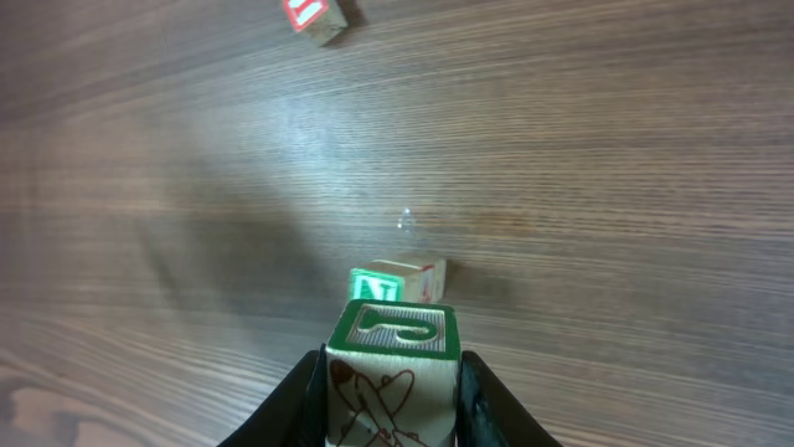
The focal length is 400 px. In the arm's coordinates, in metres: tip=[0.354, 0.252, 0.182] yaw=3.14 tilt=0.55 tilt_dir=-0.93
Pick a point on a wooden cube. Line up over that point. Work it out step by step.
Wooden cube: pixel (392, 352)
Where the gripper would land: (392, 370)
Offset right in the image ≈ 0.003 m
Offset up in the image ≈ 0.007 m
Image right, in the arm's axes = (cos(yaw), sin(yaw)) = (cos(3.14), sin(3.14)) = (-1.000, 0.002)
Image up, in the arm's axes = (-sin(yaw), cos(yaw)) = (-0.002, -1.000)
Move = offset right × image right + offset up × image up = 0.003 × (-1.000, 0.002) + 0.007 × (-0.002, -1.000) = (-0.003, -0.007) m
Target = tip + move = (0.354, 0.252) + (-0.003, -0.007) = (0.351, 0.245) m
Distance to move = √((-0.003)² + (-0.007)²) = 0.008 m
Lined up before moving (within 0.02 m)? 0.008 < 0.02, so yes
